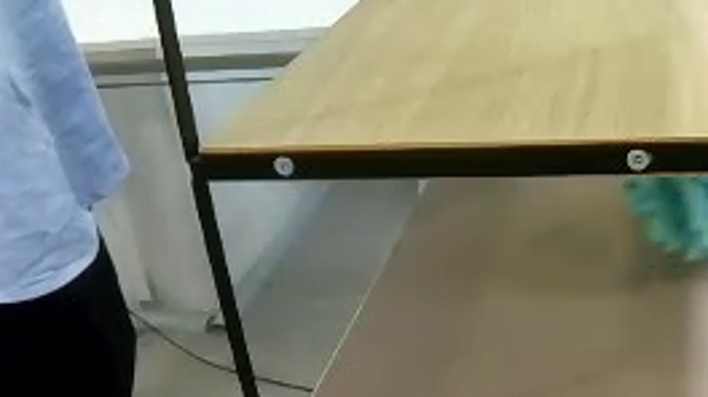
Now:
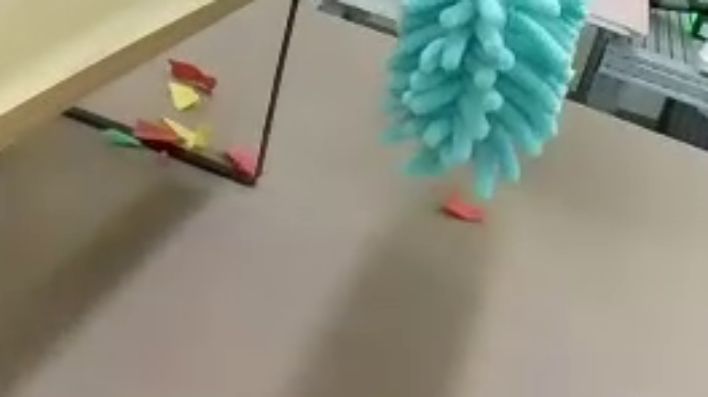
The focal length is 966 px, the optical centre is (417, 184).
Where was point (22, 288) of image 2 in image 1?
[621, 258]
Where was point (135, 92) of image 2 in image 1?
hidden
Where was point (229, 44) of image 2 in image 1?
hidden
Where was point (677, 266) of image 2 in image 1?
out of view
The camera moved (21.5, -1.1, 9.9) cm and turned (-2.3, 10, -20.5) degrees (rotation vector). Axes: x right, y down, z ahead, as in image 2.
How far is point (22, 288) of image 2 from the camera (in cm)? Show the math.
Match in image 1: (621, 258)
Lens distortion: too large to triangulate
Depth ~ 48.4 cm
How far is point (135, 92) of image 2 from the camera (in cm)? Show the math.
Match in image 1: hidden, so can't triangulate
Depth ~ 71.5 cm
